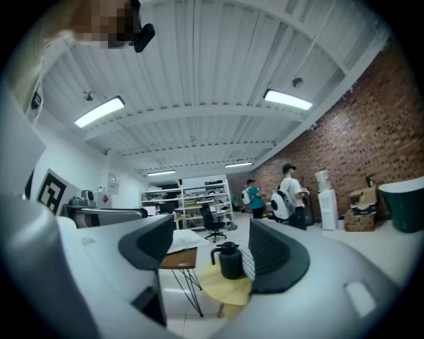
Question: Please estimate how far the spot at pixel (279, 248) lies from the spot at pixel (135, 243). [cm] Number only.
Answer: 10.0

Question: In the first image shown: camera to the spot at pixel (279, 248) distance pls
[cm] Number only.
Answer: 5.2

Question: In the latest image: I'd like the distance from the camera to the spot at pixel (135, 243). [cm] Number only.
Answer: 4.8

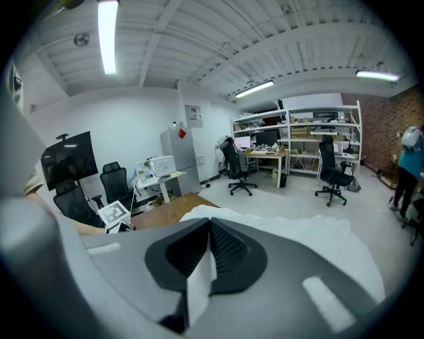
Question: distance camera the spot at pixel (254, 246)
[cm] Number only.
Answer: 7.1

